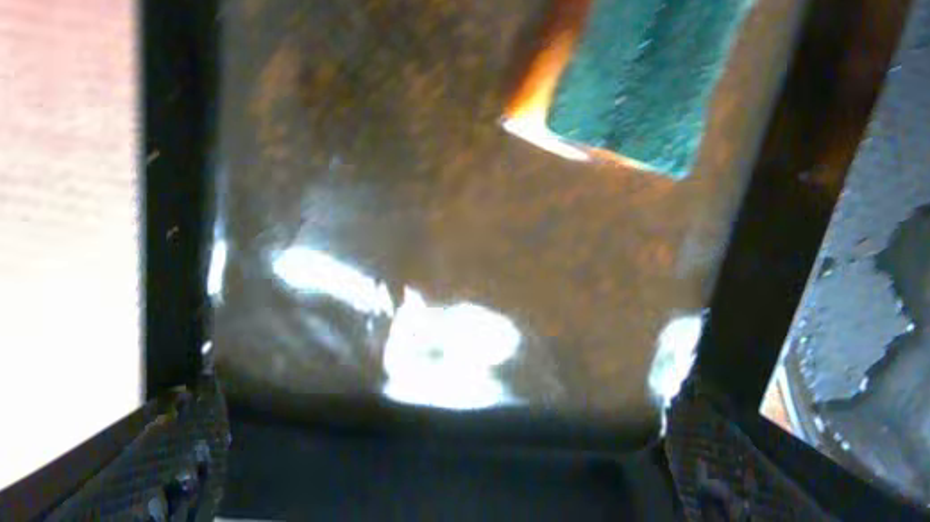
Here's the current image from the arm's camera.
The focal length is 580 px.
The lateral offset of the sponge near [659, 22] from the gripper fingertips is 5.7 cm right.
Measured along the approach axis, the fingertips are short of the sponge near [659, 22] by 8.9 cm.
